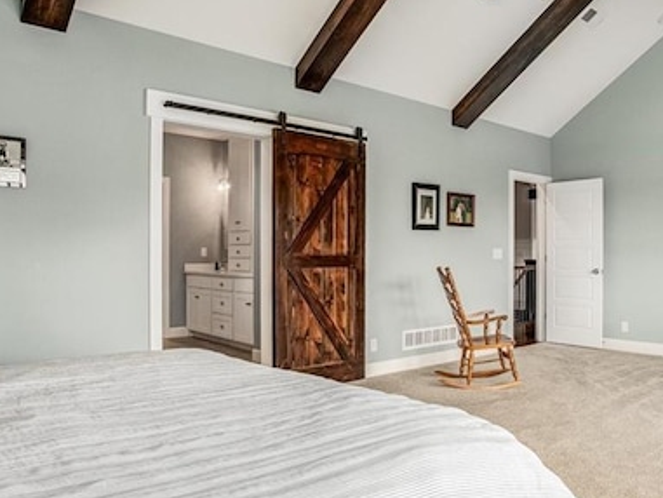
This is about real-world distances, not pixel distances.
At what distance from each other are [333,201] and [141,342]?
193cm

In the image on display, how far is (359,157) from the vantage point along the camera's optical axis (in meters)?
5.05

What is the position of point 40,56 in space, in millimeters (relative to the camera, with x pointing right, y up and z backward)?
(-1738, 1161, -3605)

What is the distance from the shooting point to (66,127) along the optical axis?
3.69 m

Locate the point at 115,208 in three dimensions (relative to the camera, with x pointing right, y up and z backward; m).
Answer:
(-1.40, 0.27, -3.85)

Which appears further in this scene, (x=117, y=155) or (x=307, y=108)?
(x=307, y=108)

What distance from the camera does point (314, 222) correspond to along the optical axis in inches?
188

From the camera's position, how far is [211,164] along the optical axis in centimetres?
822

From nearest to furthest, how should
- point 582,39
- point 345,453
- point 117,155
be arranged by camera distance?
point 345,453
point 117,155
point 582,39

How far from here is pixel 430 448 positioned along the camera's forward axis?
1.14 meters

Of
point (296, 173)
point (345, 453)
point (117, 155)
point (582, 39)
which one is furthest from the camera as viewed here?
point (582, 39)

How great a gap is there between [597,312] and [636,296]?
1.57 feet

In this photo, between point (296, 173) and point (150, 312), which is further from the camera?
point (296, 173)

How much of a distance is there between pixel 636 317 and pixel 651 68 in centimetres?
285

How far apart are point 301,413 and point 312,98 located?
3.81 m

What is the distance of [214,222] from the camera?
8.28 m

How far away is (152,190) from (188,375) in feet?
7.65

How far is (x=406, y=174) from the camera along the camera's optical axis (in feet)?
18.1

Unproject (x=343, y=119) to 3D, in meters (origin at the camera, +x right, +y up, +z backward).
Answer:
(0.12, 1.16, -5.05)

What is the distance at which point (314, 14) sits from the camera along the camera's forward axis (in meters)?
4.34

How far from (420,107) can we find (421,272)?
5.50ft

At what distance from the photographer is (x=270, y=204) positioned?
184 inches

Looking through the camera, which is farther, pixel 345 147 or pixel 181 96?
pixel 345 147
